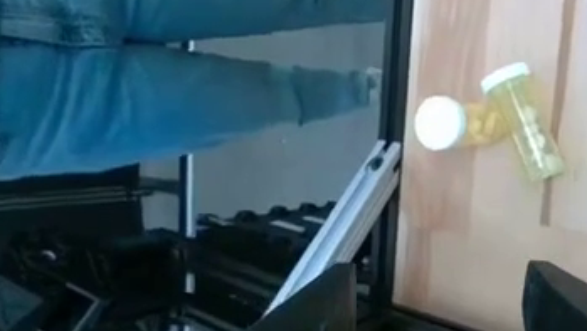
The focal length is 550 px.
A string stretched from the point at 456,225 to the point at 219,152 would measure 1.56 m.
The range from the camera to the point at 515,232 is 0.30 m.
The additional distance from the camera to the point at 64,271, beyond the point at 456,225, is 0.13 m.
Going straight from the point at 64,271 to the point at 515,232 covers 0.34 m.
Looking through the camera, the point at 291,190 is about 1.61 m away.
